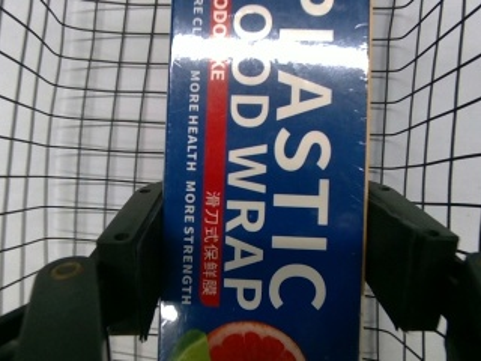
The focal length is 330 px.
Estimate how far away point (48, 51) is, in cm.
15.1
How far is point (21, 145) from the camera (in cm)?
15.1
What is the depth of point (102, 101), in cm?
14.7
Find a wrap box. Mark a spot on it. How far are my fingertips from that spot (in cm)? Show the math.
Where the fingertips would meet: at (259, 199), depth: about 11.2 cm
Wrap box: at (269, 173), depth: about 7.2 cm
Ahead = object depth - fingertip depth = 7.2 - 11.2 = -4.0 cm
Right of the fingertips: about -0.1 cm
Down from the fingertips: about -0.8 cm
Total distance = sqrt(ahead^2 + right^2 + down^2) = sqrt((-4.0)^2 + (-0.1)^2 + (-0.8)^2) = 4.1 cm
